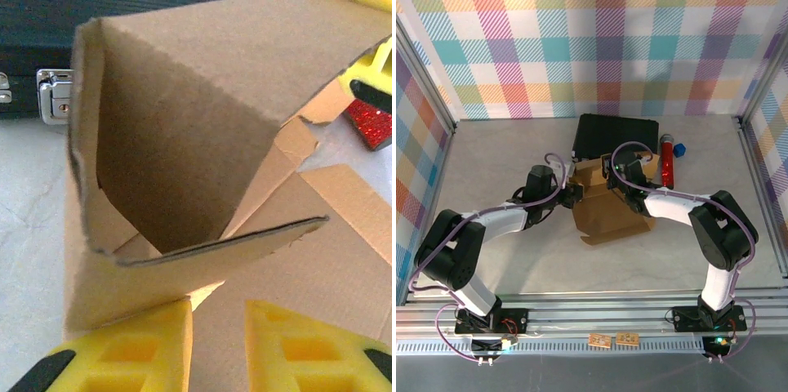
**As seen in the photo, which lies farther from the camera: point (213, 202) or point (280, 291)?**
point (280, 291)

**I'd like the distance from the camera to point (379, 129). (in metres)**
0.310

**Give me the depth of the paper box at (181, 139). (in metres)**
0.058

**Distance of the paper box at (181, 139) relative to point (272, 263)? (in metres)**
0.182

**How much distance separates the camera from point (272, 263)? (in metres)**
0.221

